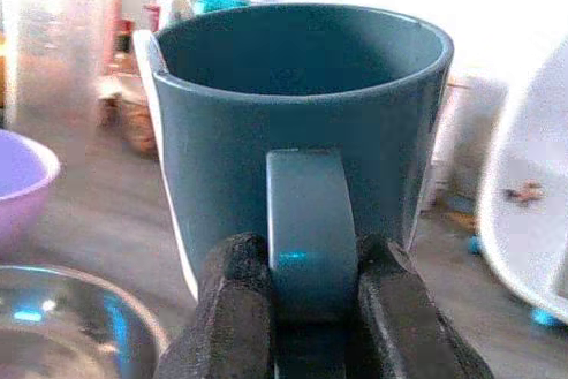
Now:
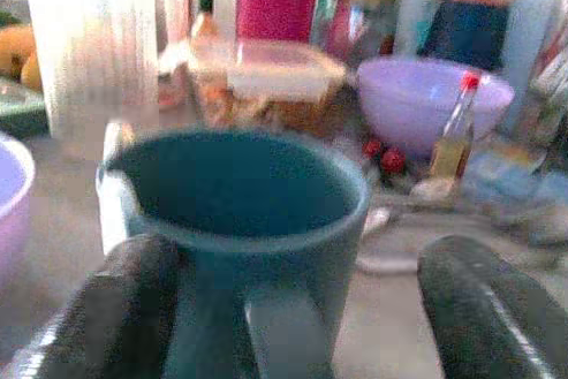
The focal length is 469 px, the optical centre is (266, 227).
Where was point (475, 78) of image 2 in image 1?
hidden
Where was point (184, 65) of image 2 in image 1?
[120, 95]
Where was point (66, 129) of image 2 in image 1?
[26, 136]
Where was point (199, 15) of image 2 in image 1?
[118, 55]
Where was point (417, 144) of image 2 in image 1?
hidden
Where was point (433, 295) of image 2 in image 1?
on the gripper
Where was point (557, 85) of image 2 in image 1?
hidden
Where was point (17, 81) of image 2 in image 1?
out of view
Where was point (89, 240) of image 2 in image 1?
[68, 215]
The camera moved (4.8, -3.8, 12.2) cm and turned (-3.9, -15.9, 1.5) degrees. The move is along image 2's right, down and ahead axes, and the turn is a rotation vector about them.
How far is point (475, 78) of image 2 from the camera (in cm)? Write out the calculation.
Same point in image 1: hidden, so can't triangulate
Depth ≈ 32.5 cm
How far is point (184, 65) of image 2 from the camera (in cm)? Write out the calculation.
Same point in image 1: (120, 95)
Lens distortion: small
Corrected for the turn = (120, 95) rotated by (3.9, 15.9, -1.5) degrees = (249, 69)
Shift in x = 249 - 184 = 65 px
Pixels from centre = 249 - 266 = -17 px
Depth = (focal length * move right - pixels from centre * move ahead) / shift = (469 * 4.8 - (-17) * 12.2) / 65 = (2251.2 - (-207.4)) / 65 = 2458.6 / 65 = 37.8 cm
